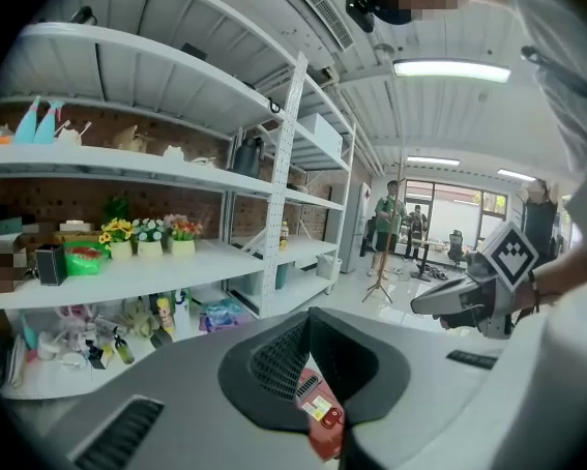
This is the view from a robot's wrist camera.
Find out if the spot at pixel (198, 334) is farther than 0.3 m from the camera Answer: Yes.
